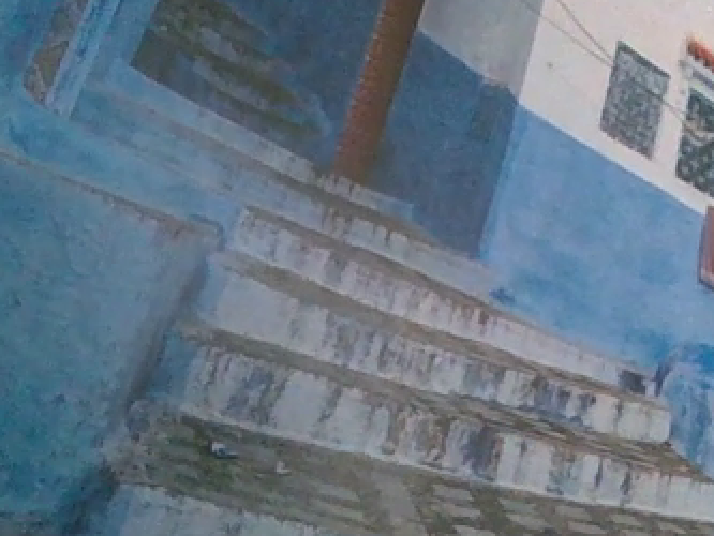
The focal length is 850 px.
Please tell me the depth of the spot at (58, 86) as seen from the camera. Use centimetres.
12.9
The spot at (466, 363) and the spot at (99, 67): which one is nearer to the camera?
spot at (99, 67)
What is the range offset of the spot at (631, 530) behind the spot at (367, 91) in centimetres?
3.0
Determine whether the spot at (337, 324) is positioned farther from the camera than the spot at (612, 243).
No
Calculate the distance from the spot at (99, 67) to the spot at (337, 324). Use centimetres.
5.7
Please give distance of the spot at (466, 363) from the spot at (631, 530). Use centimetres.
5.9
